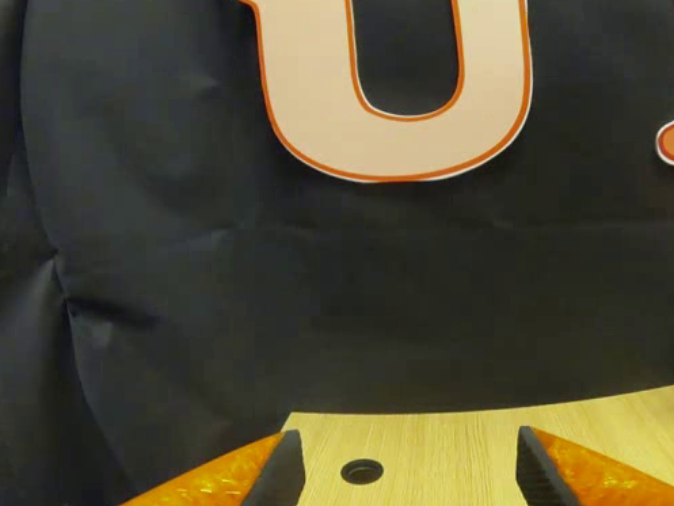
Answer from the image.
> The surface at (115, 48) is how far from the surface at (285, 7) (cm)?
roughly 21.8 cm
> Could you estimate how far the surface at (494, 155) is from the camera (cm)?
roughly 42.8 cm
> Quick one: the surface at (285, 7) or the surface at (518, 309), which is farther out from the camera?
the surface at (518, 309)
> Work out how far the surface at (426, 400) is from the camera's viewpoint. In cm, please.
roughly 61.0 cm
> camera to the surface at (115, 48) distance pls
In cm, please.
roughly 43.4 cm
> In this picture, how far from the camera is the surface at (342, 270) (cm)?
roughly 53.9 cm
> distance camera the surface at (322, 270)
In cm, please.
roughly 54.7 cm
